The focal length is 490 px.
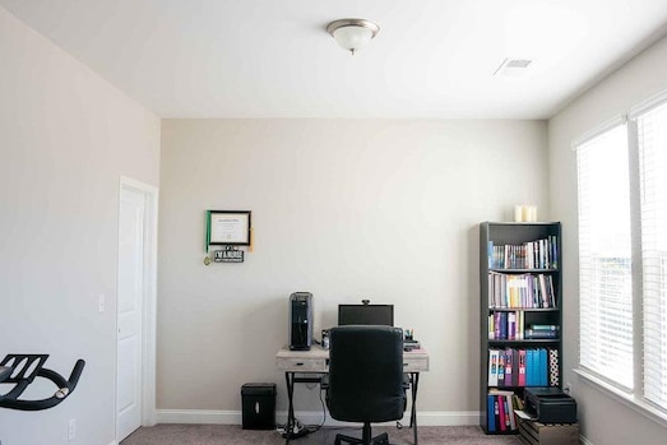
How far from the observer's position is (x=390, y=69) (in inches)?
127

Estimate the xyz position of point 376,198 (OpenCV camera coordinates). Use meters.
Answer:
(0.40, -0.22, 4.39)

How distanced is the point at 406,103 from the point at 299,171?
45.0 inches

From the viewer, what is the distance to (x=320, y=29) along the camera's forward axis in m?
2.68

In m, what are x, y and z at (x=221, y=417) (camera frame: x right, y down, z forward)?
(-0.98, 1.72, 4.31)

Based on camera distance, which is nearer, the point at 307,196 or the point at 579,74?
the point at 579,74

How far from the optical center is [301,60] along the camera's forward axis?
10.2 feet

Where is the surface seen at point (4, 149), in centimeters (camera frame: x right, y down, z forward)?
(-166, -37, 254)

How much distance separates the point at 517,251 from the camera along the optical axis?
161 inches

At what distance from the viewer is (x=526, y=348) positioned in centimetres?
408

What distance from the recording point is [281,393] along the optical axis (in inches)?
169

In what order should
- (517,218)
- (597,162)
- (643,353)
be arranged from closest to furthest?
1. (643,353)
2. (597,162)
3. (517,218)

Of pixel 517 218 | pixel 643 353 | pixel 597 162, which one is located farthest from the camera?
pixel 517 218

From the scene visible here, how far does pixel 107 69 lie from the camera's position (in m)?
3.34

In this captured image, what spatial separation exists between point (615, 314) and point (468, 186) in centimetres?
166

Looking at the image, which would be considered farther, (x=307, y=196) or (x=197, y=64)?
(x=307, y=196)

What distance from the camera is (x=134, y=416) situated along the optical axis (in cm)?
416

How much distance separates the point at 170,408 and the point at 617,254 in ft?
12.5

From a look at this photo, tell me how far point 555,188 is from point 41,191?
384 cm

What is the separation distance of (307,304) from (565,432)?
85.3 inches

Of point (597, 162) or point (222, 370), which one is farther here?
point (222, 370)

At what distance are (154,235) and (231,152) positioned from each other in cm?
100

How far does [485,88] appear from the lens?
140 inches
